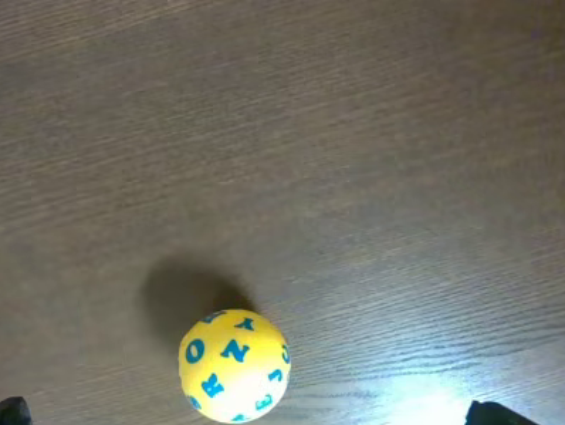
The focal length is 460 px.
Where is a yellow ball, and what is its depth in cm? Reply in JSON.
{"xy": [234, 353], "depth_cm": 24.7}
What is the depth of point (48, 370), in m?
0.301
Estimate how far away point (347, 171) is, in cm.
30.0
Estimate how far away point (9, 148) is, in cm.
28.3
